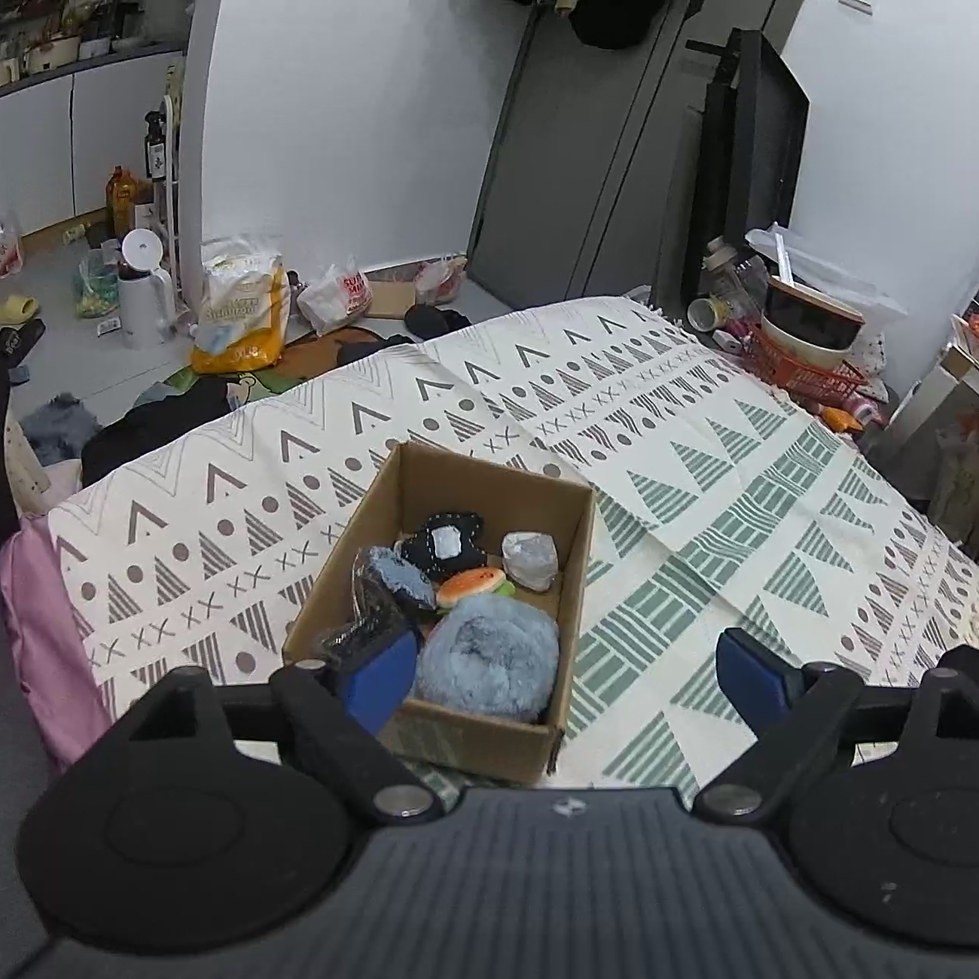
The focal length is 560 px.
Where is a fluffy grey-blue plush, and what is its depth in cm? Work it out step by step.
Pixel: (488, 660)
Endpoints: (426, 641), (556, 669)
Size in pixels = sqrt((556 - 426)^2 + (669 - 641)^2) = 133 px
True size: about 7.4 cm
Distance from the camera = focal length * true size / size in pixels = 560 * 7.4 / 133 = 31.2 cm
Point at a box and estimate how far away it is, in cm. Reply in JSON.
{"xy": [421, 480], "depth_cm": 42.0}
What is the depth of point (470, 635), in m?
0.310
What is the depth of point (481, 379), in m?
0.622
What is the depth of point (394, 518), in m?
0.423
